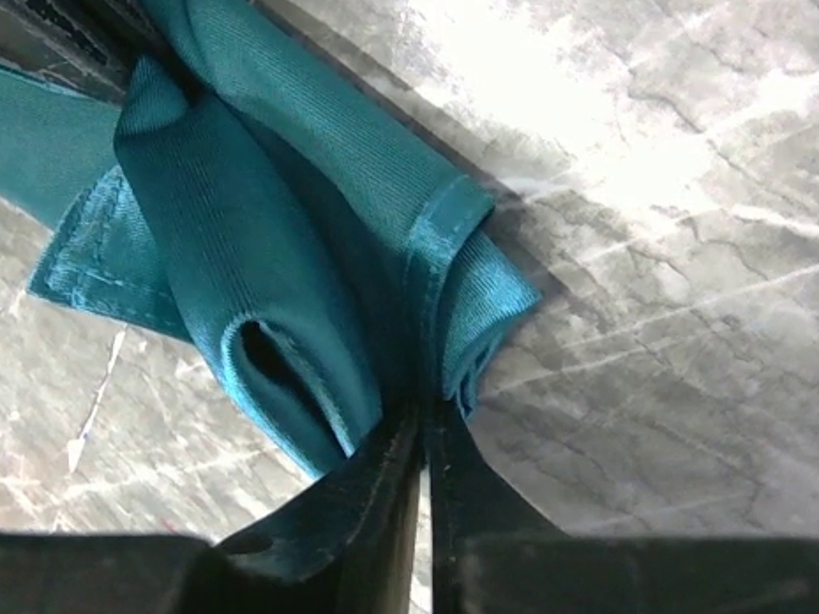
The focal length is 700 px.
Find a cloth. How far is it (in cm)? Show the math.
Location: (256, 217)
Opposite edges: (102, 313), (308, 51)
Span in pixels = √((308 − 102)² + (313 − 51)²) = 333 px
True span ≈ 5.8 cm
Distance = focal length × true span ÷ span in pixels = 700 × 5.8 ÷ 333 = 12.2 cm
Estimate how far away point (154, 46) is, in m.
0.130
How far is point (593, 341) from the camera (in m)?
0.128
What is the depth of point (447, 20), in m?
0.117
